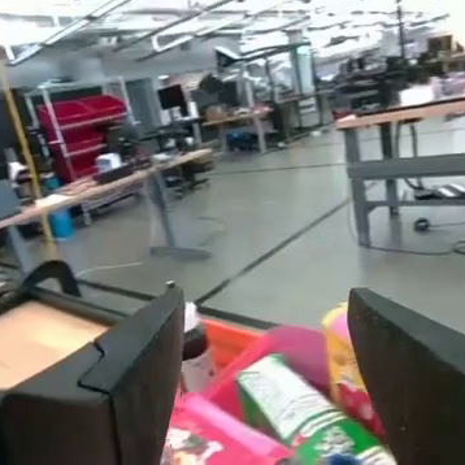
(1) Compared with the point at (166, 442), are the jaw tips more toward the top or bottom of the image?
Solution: top
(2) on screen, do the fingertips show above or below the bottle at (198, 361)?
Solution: above
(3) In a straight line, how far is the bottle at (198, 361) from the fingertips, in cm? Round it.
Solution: 25 centimeters
